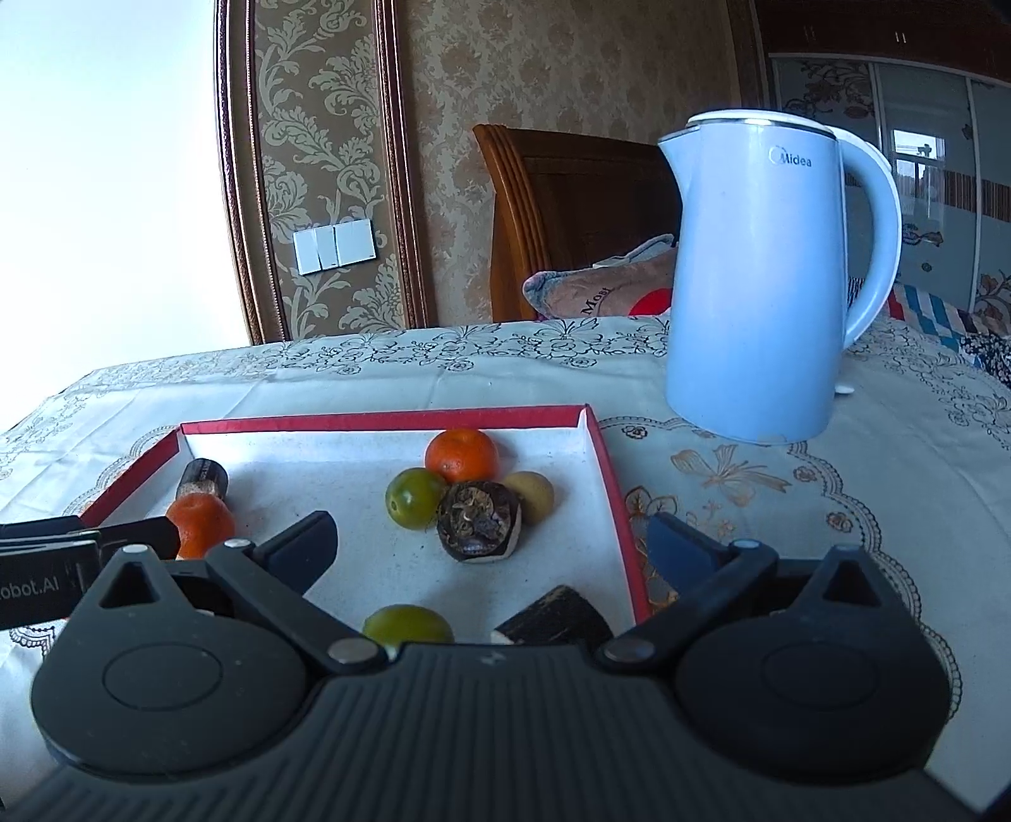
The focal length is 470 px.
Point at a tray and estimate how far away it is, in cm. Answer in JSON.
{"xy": [289, 469], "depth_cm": 31.4}
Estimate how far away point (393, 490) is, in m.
0.243
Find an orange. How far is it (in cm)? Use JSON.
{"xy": [461, 454], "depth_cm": 26.5}
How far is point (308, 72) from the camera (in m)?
0.747
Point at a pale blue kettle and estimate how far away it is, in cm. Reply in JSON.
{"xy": [763, 326], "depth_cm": 28.0}
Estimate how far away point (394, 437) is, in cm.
31.3
